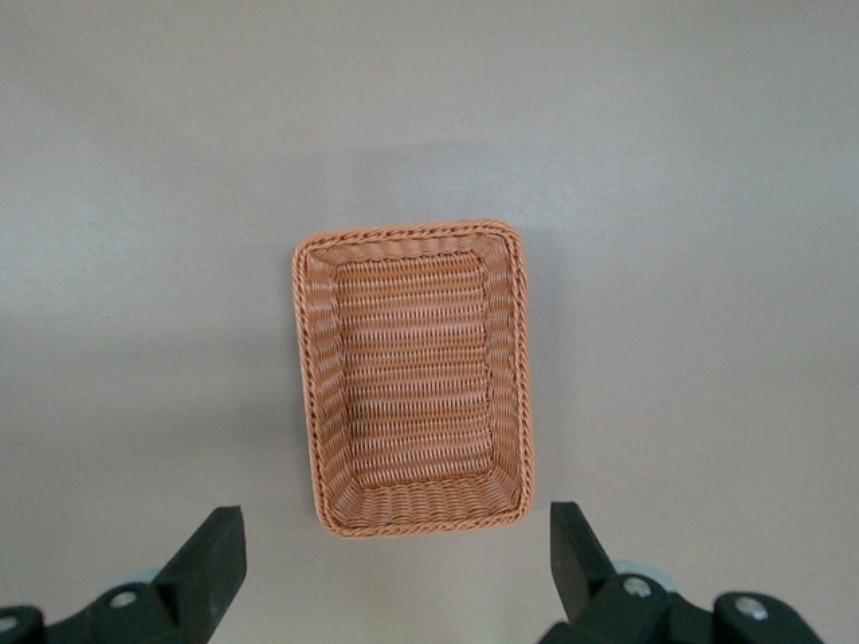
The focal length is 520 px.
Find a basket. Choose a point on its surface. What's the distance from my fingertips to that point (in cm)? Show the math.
Where the fingertips would meet: at (398, 513), depth: about 16.4 cm
Basket: at (410, 311), depth: about 59.7 cm
Forward = object depth - fingertip depth = 59.7 - 16.4 = 43.3 cm
Right of the fingertips: about -1.5 cm
Down from the fingertips: about -7.4 cm
Straight-line distance = sqrt(forward^2 + right^2 + down^2) = sqrt(43.3^2 + (-1.5)^2 + (-7.4)^2) = 44.0 cm
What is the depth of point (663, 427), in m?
0.622
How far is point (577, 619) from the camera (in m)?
0.097
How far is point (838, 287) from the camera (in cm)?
60.4
